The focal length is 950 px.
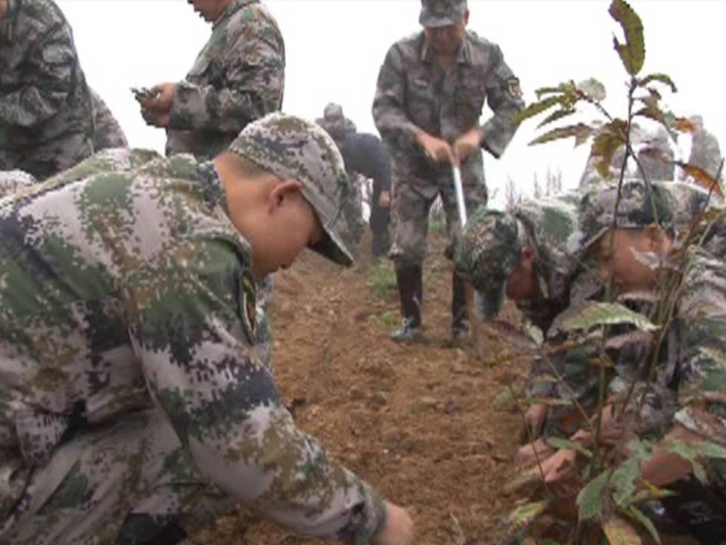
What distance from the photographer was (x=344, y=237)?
9.02 metres

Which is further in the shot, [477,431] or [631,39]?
[477,431]

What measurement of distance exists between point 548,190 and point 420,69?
10014mm

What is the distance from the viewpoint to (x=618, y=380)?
302cm

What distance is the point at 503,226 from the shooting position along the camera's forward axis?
3.45 m

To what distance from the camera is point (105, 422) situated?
6.93ft

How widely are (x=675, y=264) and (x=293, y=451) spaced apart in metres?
0.82

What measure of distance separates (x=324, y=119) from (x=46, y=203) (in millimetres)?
10306

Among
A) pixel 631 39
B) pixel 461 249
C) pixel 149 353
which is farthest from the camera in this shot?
pixel 461 249

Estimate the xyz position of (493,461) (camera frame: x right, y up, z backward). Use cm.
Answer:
(48, -70, -352)

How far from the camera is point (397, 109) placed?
557 centimetres

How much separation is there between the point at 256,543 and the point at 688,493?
1.24m

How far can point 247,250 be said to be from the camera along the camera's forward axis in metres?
1.87

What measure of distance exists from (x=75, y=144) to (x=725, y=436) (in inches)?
140

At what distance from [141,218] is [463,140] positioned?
12.0 ft

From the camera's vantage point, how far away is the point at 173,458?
2.23 metres

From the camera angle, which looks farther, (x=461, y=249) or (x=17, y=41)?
(x=17, y=41)

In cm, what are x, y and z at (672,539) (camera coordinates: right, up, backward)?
(92, -79, -282)

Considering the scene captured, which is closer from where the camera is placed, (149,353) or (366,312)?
(149,353)

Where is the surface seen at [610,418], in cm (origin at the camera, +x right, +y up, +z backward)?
(55, -32, -209)

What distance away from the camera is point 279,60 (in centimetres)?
361

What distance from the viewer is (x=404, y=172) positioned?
5.46 meters

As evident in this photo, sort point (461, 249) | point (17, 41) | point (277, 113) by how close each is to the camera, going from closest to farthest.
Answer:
point (277, 113)
point (461, 249)
point (17, 41)
